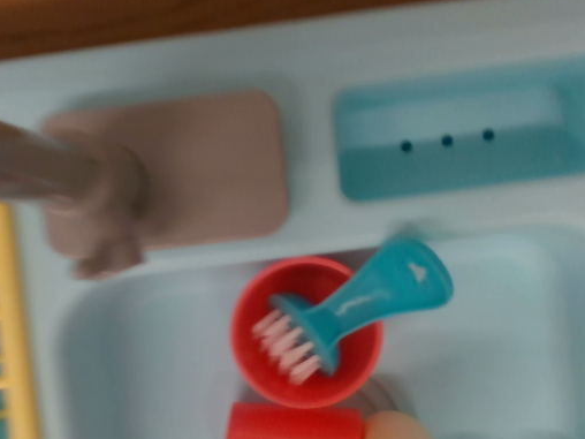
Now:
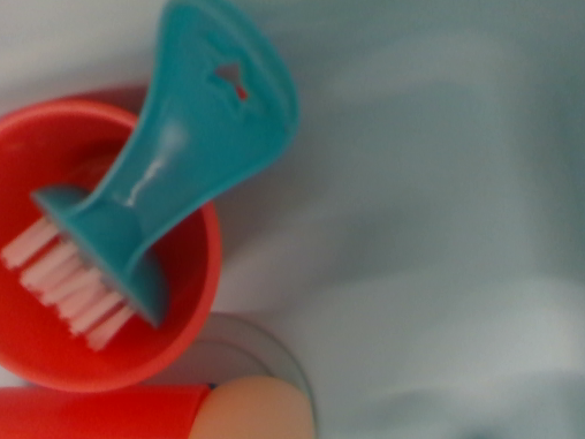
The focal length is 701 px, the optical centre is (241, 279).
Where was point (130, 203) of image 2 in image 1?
[339, 313]
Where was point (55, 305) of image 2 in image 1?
[279, 358]
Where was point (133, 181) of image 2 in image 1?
[344, 302]
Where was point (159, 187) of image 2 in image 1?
[359, 308]
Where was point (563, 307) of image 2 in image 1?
[557, 393]
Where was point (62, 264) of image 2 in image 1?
[293, 338]
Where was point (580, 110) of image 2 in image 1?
[576, 289]
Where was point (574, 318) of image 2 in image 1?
[562, 400]
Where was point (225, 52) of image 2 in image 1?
[417, 261]
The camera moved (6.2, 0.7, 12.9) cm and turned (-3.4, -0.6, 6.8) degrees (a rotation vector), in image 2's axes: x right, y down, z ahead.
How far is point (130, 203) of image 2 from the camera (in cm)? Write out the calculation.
Same point in image 1: (339, 313)
Lens distortion: small
With the camera's turn undone = (339, 313) rotated by (3.4, 0.6, -6.8) degrees = (347, 259)
Shift in x = 347 - 130 = 217 px
Pixels from centre = 347 - 241 = 106 px
Depth = (focal length × move right - pixels from centre × move ahead) / shift = (701 × 6.2 - 106 × 12.9) / 217 = (4346.2 - 1367.4) / 217 = 2978.8 / 217 = 13.7 cm
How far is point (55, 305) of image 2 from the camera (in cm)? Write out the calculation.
Same point in image 1: (279, 358)
Lens distortion: small
With the camera's turn undone = (279, 358) rotated by (3.4, 0.6, -6.8) degrees = (293, 311)
Shift in x = 293 - 55 = 238 px
Pixels from centre = 293 - 241 = 52 px
Depth = (focal length × move right - pixels from centre × move ahead) / shift = (701 × 6.2 - 52 × 12.9) / 238 = (4346.2 - 670.8) / 238 = 3675.4 / 238 = 15.4 cm
